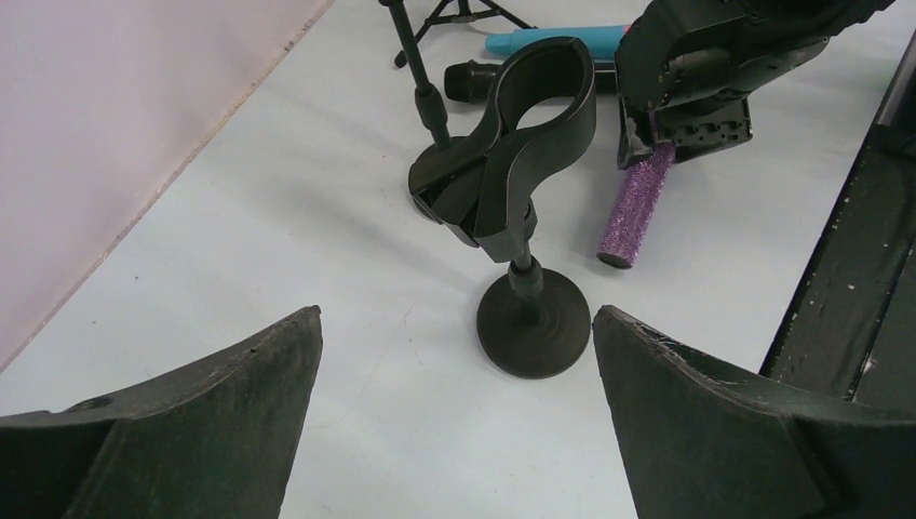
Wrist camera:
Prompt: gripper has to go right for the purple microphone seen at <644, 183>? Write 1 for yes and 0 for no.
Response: 1

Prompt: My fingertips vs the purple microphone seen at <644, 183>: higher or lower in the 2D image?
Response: lower

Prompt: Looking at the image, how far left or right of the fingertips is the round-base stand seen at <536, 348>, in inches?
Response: right by 2.8

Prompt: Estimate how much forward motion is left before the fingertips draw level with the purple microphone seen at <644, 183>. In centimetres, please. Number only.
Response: 26.8

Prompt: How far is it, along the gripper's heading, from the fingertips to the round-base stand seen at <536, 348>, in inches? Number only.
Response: 5.4

